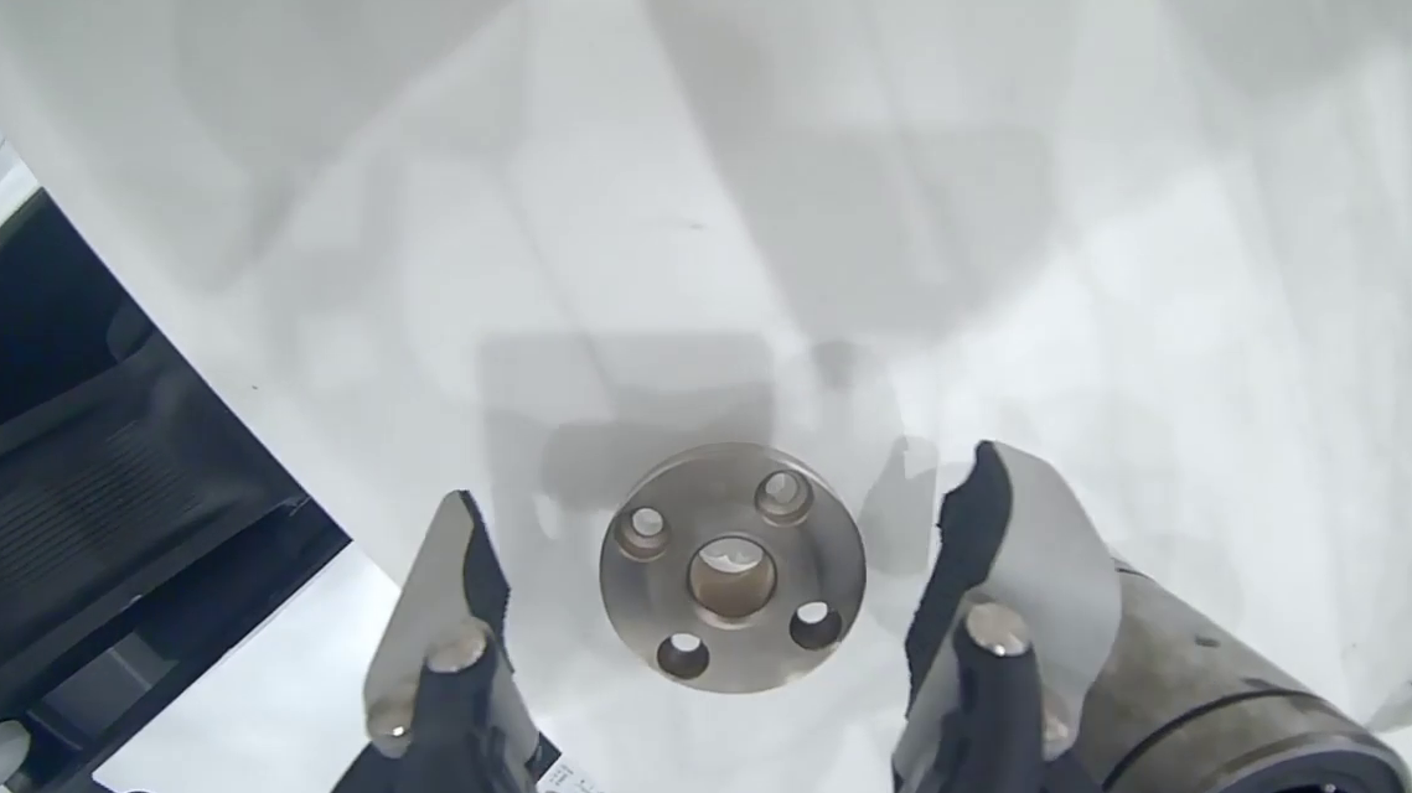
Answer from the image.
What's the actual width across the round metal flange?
Around 5.1 cm

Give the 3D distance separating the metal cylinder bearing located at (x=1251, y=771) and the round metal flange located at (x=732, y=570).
Around 9.1 cm

